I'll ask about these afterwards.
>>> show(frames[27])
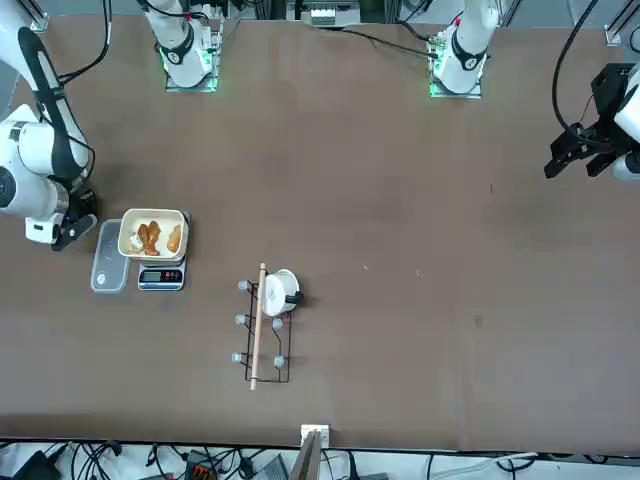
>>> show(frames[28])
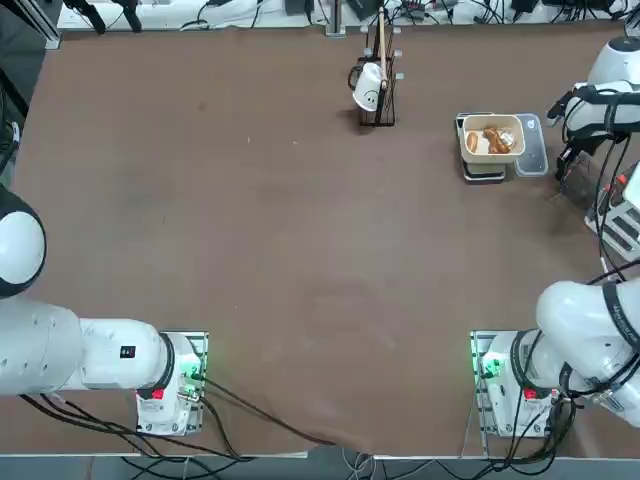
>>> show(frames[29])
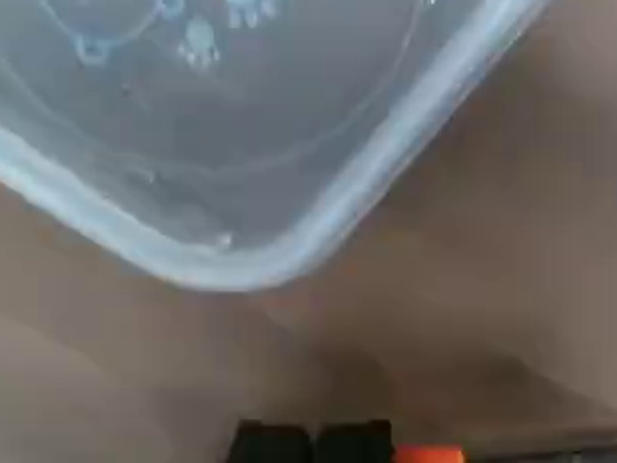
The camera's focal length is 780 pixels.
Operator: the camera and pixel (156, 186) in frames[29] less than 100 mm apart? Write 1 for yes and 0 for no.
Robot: 0
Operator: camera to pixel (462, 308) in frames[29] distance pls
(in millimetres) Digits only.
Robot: 170
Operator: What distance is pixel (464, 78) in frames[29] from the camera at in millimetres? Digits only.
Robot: 147
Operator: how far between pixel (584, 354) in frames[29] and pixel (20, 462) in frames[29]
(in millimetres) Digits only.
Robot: 142
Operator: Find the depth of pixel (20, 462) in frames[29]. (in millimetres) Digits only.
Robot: 202
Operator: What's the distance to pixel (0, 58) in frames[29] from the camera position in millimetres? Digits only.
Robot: 155
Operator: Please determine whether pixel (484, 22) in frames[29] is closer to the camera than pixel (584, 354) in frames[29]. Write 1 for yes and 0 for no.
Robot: 1
